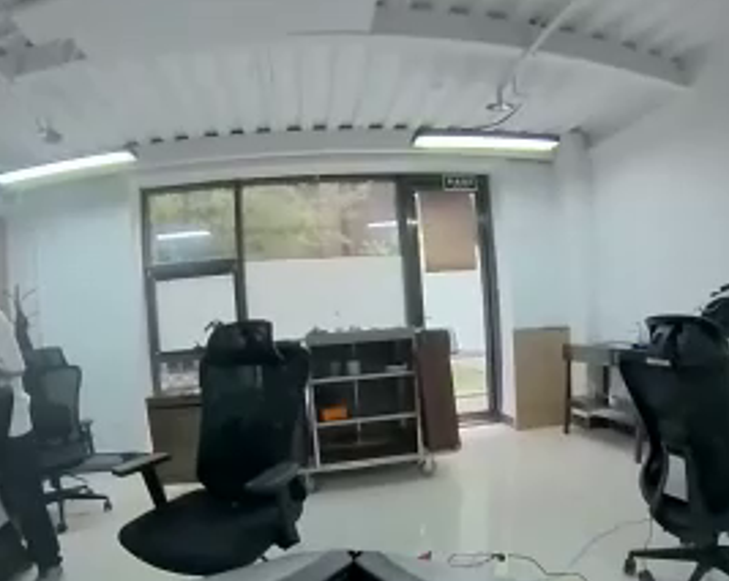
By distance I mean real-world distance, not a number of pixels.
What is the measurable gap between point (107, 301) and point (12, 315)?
903 millimetres

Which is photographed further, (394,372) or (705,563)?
(394,372)

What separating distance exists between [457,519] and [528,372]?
2.118m

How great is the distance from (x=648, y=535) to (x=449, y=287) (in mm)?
2961

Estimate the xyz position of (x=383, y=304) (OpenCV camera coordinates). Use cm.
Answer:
(19.1, 13.2, 413.0)

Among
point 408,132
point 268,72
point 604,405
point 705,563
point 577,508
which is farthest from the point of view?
point 408,132

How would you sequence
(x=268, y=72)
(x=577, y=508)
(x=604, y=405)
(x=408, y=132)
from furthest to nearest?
(x=408, y=132), (x=604, y=405), (x=268, y=72), (x=577, y=508)

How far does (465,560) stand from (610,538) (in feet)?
2.521

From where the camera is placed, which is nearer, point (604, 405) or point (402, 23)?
point (402, 23)

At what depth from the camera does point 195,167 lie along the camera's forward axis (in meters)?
3.883

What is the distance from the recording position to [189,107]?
3138mm

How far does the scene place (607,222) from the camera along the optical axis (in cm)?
356.2

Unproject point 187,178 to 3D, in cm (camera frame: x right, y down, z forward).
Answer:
(-172.4, -113.6, 390.8)

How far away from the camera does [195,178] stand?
3924 millimetres

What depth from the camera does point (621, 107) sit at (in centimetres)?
325.2

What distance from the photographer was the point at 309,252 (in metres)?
4.101

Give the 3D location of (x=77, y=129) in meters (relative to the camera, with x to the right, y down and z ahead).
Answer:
(-2.375, -1.437, 3.058)

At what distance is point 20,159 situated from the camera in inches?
126.91

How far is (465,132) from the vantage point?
3065mm

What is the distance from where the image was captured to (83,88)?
254.4 centimetres

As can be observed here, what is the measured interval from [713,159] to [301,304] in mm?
3617

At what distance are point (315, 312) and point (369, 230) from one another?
3.255 ft

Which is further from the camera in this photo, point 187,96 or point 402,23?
point 187,96
